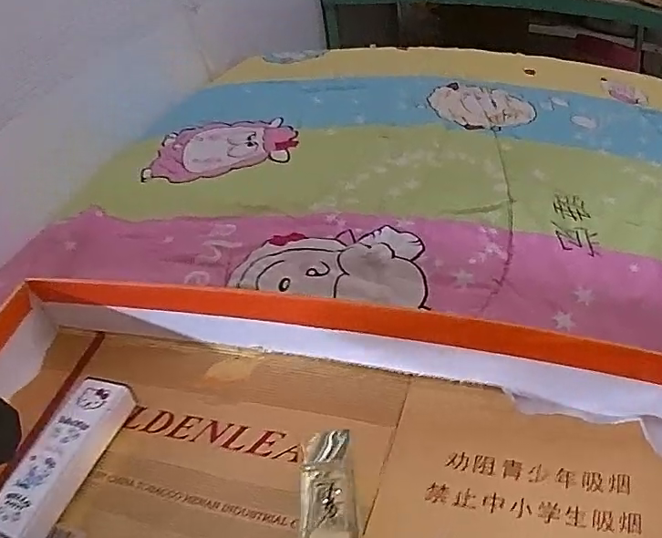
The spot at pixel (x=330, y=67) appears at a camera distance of 0.556 meters.
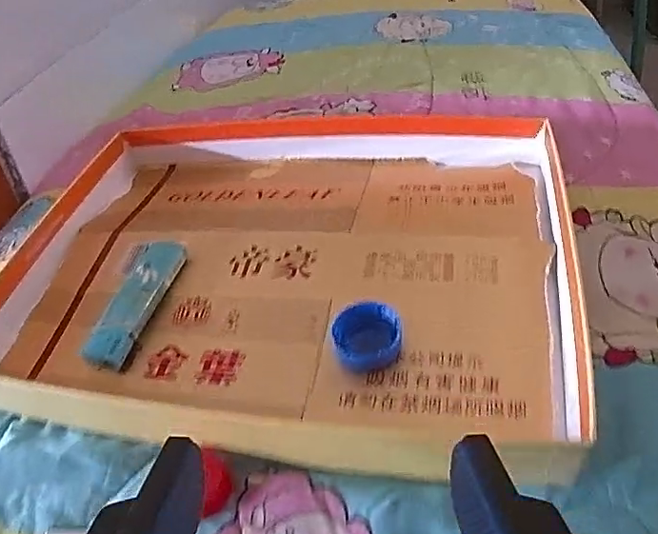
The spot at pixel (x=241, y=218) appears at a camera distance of 0.350 meters.
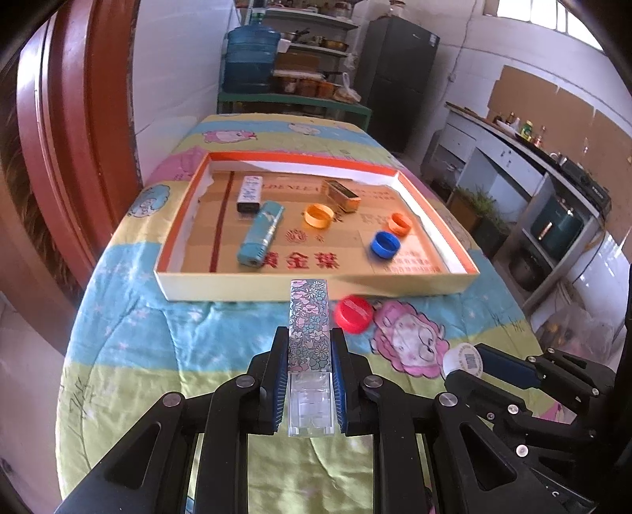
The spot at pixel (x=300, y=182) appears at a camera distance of 0.329 meters.
